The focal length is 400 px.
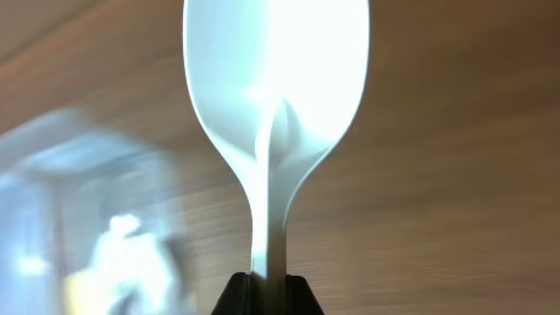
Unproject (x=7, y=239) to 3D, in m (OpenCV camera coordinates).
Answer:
(-0.297, 0.090, 0.422)

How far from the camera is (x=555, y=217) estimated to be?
224 millimetres

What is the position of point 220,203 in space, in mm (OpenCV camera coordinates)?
(-48, 36, 316)

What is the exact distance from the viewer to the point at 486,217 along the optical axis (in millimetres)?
239

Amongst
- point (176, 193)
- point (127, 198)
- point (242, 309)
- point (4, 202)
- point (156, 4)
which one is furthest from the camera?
point (4, 202)

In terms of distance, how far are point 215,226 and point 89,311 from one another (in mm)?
155

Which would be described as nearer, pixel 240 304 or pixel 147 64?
pixel 240 304

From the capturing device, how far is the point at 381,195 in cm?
26.6

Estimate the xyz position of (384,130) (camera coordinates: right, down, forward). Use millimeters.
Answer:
(71, -19, 271)

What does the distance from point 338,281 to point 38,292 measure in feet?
1.016

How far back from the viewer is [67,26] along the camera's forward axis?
1.426 feet

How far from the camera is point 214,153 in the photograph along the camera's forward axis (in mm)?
327

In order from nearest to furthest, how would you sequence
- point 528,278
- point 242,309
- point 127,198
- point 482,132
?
point 242,309
point 528,278
point 482,132
point 127,198

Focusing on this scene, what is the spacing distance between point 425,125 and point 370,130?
0.117 feet

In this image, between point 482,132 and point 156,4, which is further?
point 156,4

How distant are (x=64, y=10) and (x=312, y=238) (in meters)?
0.375

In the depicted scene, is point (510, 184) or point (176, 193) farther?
point (176, 193)

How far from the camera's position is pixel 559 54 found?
235 mm

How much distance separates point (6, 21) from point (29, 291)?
0.295 meters

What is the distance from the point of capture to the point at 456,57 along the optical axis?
0.848 ft

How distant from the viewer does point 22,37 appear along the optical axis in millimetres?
456

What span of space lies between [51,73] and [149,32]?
0.470ft

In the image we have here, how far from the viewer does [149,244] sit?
1.115 ft
